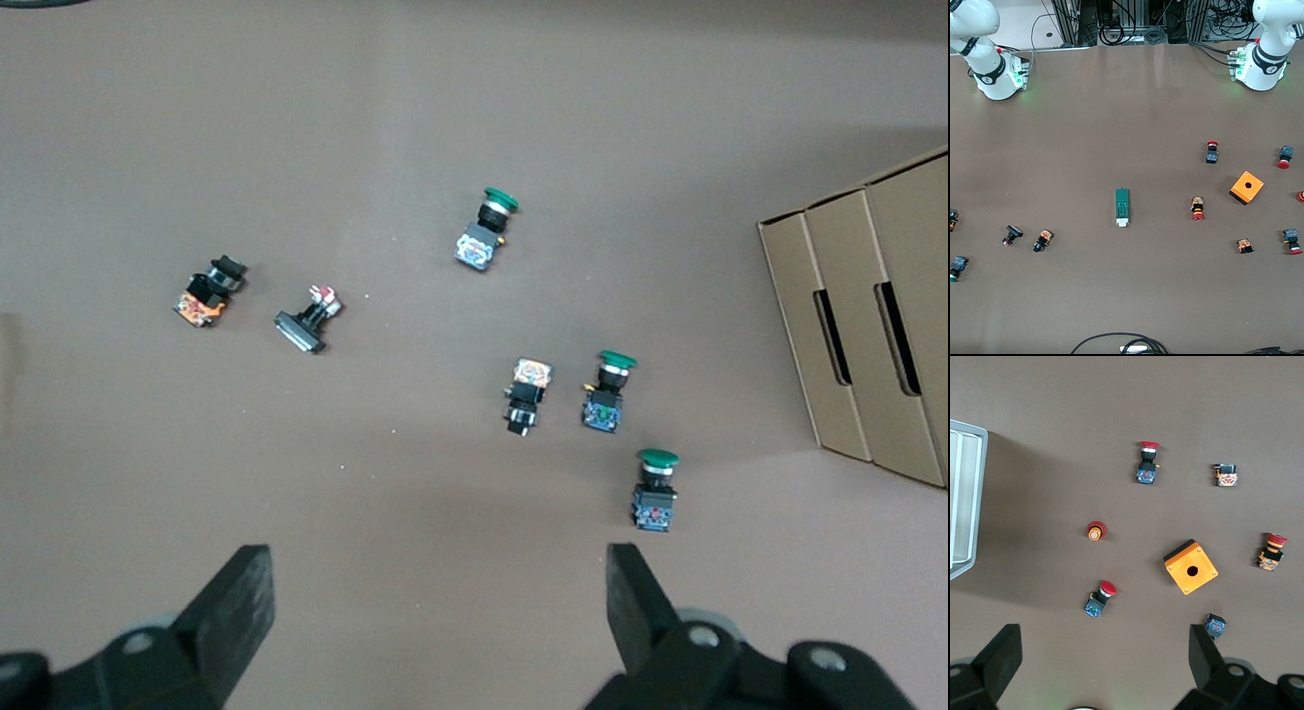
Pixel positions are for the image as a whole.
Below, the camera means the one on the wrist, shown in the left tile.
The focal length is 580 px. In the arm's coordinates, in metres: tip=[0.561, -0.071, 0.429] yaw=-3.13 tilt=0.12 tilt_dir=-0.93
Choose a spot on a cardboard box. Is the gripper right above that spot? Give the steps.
Cardboard box: at (876, 333)
Where the gripper would land: (492, 405)
Gap right in the picture ≈ 0.308 m
Gap up in the picture ≈ 0.069 m
Picture right, in the arm's axes = (cos(yaw), sin(yaw)) = (cos(-3.13), sin(-3.13)) = (-1.000, -0.012)
Picture up, in the arm's axes = (-sin(yaw), cos(yaw)) = (0.012, -1.000)
Move = gap right * picture right + gap up * picture up = 0.308 * (-1.000, -0.012) + 0.069 * (0.012, -1.000) = (-0.307, -0.073) m
New position = tip + move = (0.561, -0.071) + (-0.307, -0.073) = (0.254, -0.144) m
Distance to move = sqrt((-0.307)^2 + (-0.073)^2) = 0.316 m
Lined up (within 0.02 m)? 0.316 >= 0.02, so no
